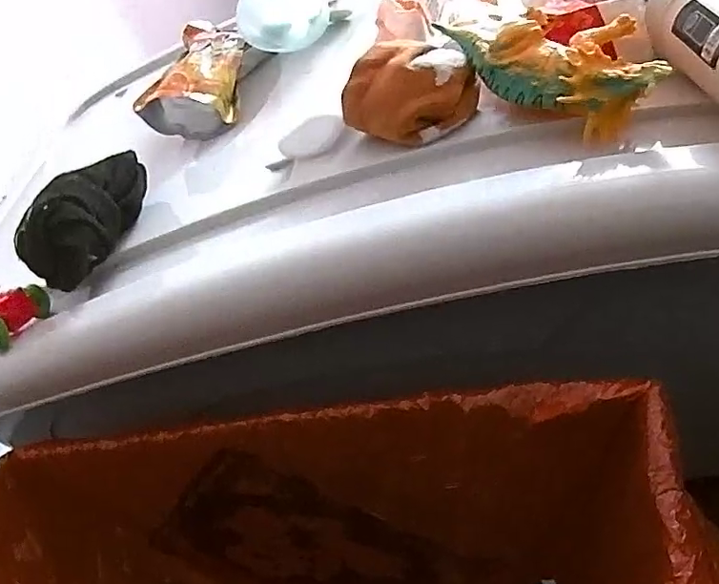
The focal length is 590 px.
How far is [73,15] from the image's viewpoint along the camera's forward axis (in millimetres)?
977

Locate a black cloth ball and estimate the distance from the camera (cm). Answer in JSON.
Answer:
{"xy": [83, 215], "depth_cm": 25.8}

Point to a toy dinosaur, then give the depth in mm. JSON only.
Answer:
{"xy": [561, 73], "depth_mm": 216}

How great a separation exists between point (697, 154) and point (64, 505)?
0.39 meters

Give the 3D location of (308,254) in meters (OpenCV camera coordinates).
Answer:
(-0.019, -0.014, 0.220)

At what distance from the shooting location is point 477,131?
25.0cm

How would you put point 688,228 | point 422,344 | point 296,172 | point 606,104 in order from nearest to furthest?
point 688,228 → point 606,104 → point 422,344 → point 296,172

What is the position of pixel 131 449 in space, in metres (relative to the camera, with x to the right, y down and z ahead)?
(-0.117, 0.075, 0.274)

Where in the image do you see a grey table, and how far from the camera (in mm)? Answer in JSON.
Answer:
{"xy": [550, 219], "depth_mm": 194}

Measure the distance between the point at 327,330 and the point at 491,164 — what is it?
97 mm

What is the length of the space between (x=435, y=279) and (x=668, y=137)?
0.12 m

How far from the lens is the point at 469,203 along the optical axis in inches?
8.12

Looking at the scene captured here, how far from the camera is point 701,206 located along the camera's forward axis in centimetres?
17.9

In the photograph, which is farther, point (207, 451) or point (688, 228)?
point (207, 451)

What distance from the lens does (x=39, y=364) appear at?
260mm

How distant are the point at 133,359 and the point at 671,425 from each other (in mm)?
217

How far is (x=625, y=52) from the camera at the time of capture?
0.21 meters

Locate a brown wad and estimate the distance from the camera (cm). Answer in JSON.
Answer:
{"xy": [408, 95], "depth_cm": 24.3}

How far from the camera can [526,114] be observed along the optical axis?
0.25m

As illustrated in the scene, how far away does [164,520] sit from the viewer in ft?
1.05

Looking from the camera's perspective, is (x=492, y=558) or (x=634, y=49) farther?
(x=492, y=558)

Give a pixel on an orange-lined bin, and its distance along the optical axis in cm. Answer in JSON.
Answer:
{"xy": [703, 553], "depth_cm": 14.8}

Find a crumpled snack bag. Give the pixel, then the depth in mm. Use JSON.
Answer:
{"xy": [194, 95], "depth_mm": 360}
